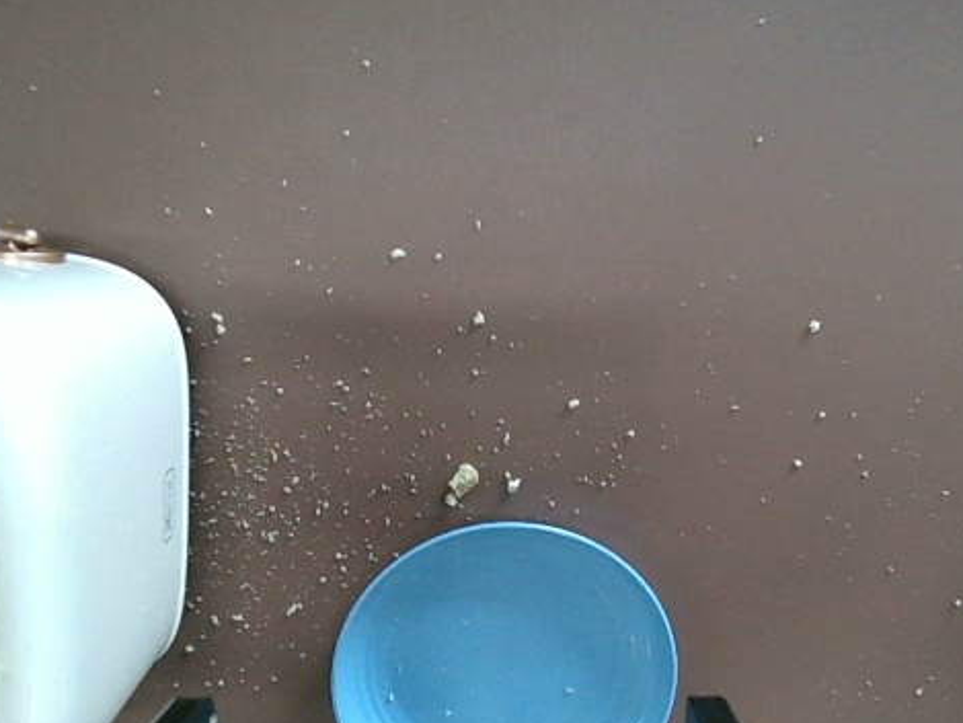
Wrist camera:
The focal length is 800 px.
Sweeping your eyes across from the left edge, would the toaster at column 15, row 368 be seen before or after the midpoint?
Answer: Before
Which way should the camera pan to push the toaster at column 15, row 368 further from the centre of the view, left or right?
Answer: Right
